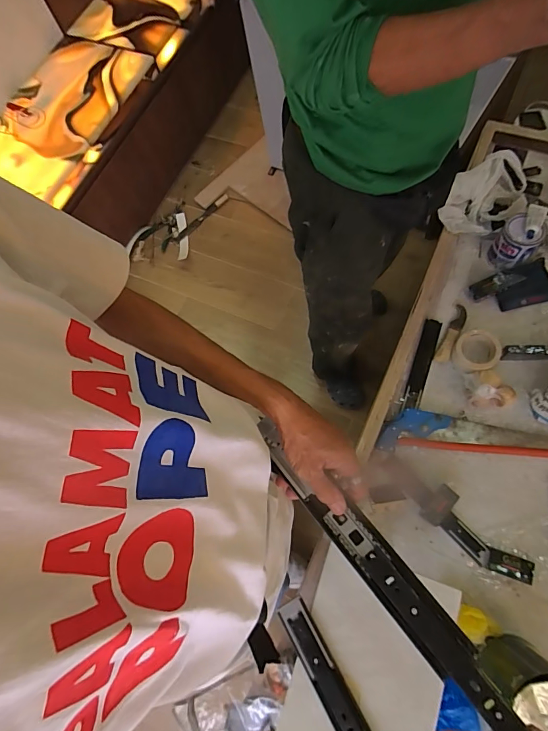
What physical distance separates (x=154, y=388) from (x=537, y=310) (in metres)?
1.152

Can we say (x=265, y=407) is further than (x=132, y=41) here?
No

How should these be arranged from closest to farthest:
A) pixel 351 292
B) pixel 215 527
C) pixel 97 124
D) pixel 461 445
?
pixel 215 527, pixel 351 292, pixel 461 445, pixel 97 124

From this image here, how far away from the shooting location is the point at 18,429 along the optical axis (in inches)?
6.45

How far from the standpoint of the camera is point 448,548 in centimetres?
86.7

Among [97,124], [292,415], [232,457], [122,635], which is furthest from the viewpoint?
[97,124]

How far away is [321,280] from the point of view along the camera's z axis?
0.824m

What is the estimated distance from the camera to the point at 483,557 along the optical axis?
2.828ft

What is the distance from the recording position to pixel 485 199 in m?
1.121

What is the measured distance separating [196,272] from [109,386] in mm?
1460

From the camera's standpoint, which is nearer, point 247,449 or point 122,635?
point 122,635

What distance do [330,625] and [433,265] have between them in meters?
0.940

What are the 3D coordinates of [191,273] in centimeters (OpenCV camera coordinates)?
(-34.0, -37.8, 159.4)

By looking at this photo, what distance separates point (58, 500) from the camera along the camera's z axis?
17.8cm

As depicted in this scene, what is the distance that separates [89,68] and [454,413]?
5.559ft

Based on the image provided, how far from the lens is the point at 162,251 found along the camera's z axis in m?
1.662

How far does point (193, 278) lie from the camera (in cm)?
159.6

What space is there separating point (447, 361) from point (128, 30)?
158.7 centimetres

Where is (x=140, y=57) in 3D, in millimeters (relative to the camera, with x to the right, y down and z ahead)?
(-471, -1087, 1367)

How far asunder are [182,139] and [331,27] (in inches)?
59.01

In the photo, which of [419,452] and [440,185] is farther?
[419,452]

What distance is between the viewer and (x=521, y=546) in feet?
2.828

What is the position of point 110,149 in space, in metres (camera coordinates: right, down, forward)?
(-0.565, -0.748, 1.343)
